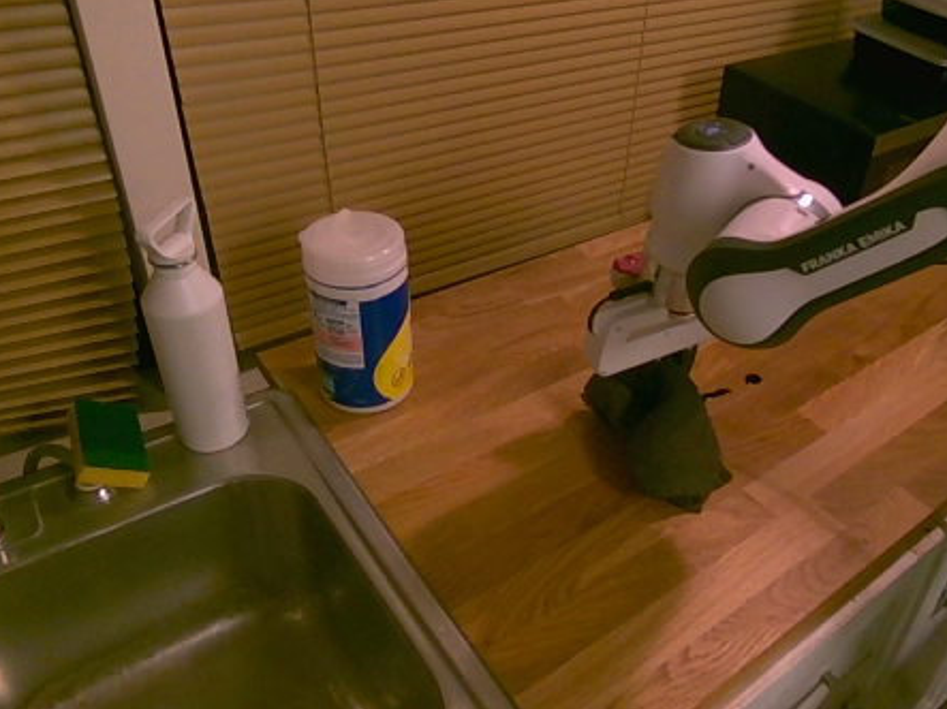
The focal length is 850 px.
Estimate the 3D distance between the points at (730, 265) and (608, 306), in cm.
17.9
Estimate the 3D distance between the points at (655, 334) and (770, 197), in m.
0.19
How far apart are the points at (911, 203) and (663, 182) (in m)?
0.24
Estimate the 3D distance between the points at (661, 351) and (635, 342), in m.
0.04
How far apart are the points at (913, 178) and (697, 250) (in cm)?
22.8
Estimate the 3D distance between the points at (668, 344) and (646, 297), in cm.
6.8
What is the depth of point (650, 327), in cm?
84.5
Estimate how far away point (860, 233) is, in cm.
60.6
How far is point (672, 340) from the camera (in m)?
0.87
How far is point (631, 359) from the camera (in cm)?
85.6
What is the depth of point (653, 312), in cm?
82.7
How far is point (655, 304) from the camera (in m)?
0.83
